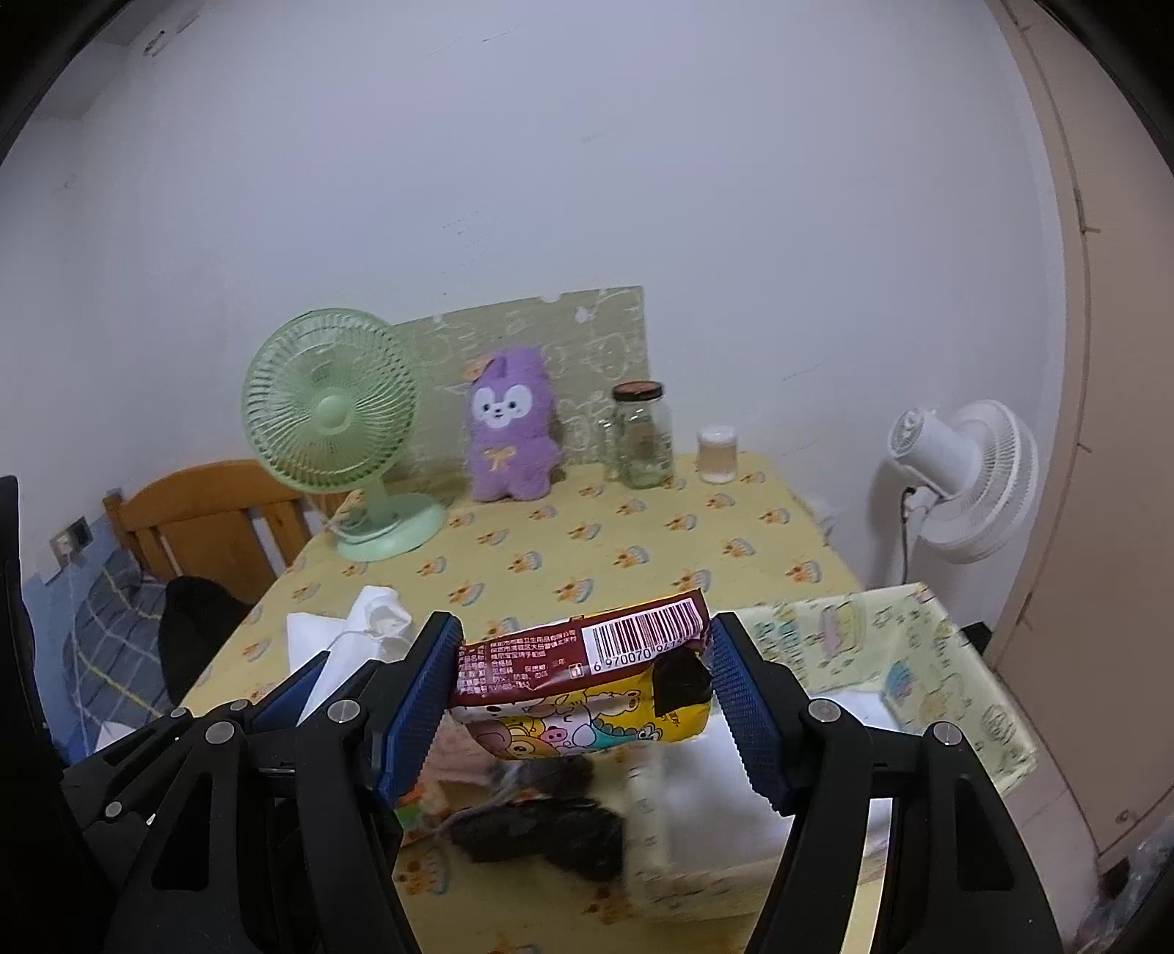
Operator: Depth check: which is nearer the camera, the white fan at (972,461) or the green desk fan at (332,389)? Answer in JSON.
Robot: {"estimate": "green desk fan"}
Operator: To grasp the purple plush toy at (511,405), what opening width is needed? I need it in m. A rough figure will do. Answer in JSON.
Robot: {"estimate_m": 0.12}
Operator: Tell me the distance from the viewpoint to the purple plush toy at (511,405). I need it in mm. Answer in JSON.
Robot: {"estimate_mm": 624}
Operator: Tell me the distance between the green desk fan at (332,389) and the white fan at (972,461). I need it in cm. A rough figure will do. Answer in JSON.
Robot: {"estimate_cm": 90}
